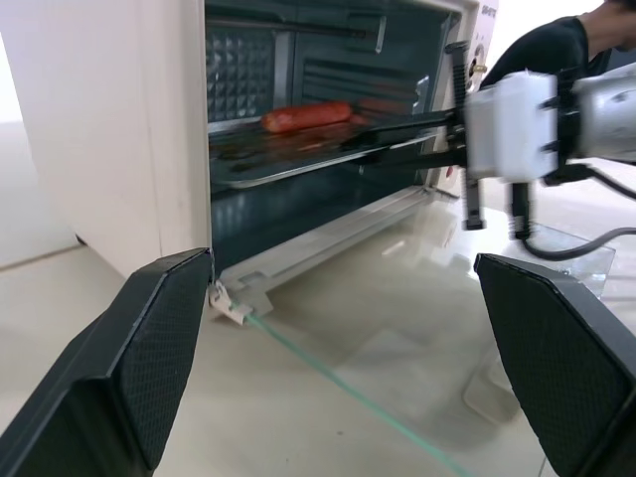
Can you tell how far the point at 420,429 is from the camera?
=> ~18.3 centimetres
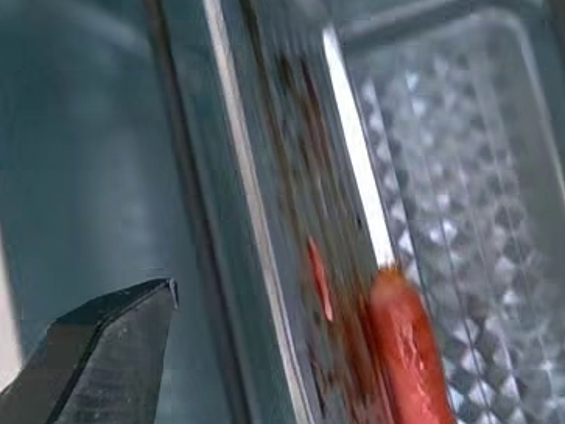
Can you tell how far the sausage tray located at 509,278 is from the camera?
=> ~32.4 centimetres
